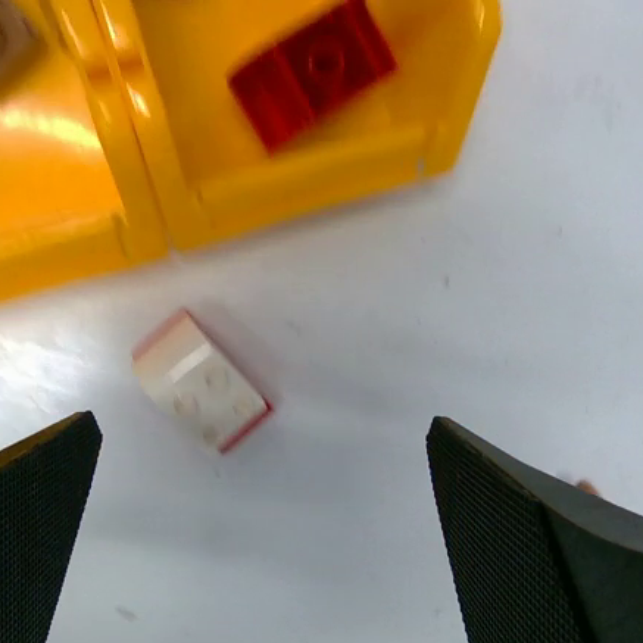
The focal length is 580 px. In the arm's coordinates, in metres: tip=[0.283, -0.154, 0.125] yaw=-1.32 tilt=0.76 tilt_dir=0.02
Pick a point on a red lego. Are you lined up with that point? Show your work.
Red lego: pixel (322, 65)
Going straight down, the gripper lands at: (227, 371)
Error right in the picture ~ 0.034 m
Error up in the picture ~ 0.114 m
Picture right, in the arm's axes = (cos(yaw), sin(yaw)) = (cos(-1.32), sin(-1.32)) = (0.248, -0.969)
Picture up, in the arm's axes = (-sin(yaw), cos(yaw)) = (0.969, 0.248)
Move = error right * picture right + error up * picture up = 0.034 * (0.248, -0.969) + 0.114 * (0.969, 0.248) = (0.119, -0.005) m
New position = tip + move = (0.283, -0.154) + (0.119, -0.005) = (0.402, -0.159) m
Distance to move = sqrt(0.119**2 + (-0.005)**2) = 0.119 m
Lined up (within 0.02 m)? 0.119 >= 0.02, so no
